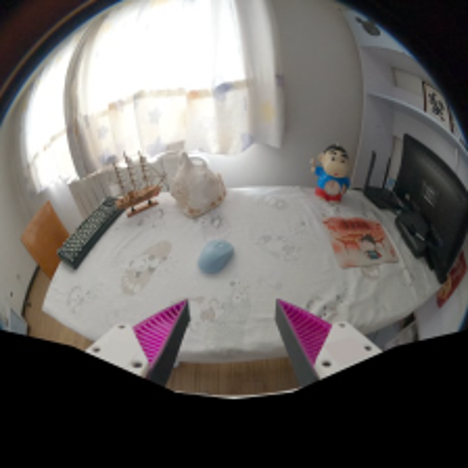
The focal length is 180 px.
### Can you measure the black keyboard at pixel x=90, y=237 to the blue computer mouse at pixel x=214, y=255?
~42.0 centimetres.

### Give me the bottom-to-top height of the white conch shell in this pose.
~14.8 centimetres.

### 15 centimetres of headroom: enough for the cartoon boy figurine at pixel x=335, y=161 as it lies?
Nope.

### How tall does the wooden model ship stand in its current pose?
~9.0 centimetres.

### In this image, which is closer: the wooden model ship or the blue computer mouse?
The blue computer mouse.

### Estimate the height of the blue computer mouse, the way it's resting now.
~3.1 centimetres.

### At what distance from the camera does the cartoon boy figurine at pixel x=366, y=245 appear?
~45.8 centimetres.

